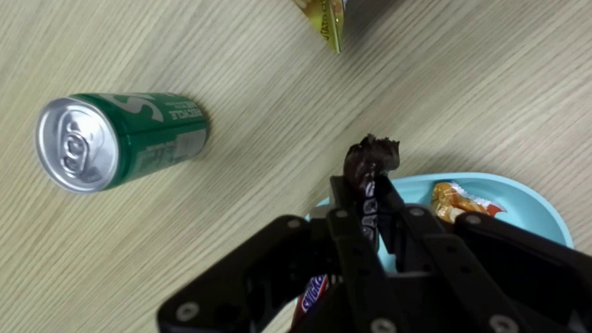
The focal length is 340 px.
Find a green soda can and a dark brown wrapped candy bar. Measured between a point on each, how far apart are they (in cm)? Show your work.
Green soda can: at (162, 125), depth: about 21.3 cm
Dark brown wrapped candy bar: at (370, 159), depth: about 14.9 cm
Difference across the image: about 12.0 cm
Depth difference = 21.3 - 14.9 = 6.4 cm
Straight-line distance = sqrt(difference across the image^2 + depth difference^2) = sqrt(12.0^2 + 6.4^2) = 13.6 cm
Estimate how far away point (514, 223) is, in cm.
24.0
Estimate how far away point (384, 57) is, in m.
0.24
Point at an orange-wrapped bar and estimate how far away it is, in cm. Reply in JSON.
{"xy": [449, 201], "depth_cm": 22.9}
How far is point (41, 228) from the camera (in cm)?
33.6
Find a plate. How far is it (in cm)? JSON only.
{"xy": [522, 189], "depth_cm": 21.0}
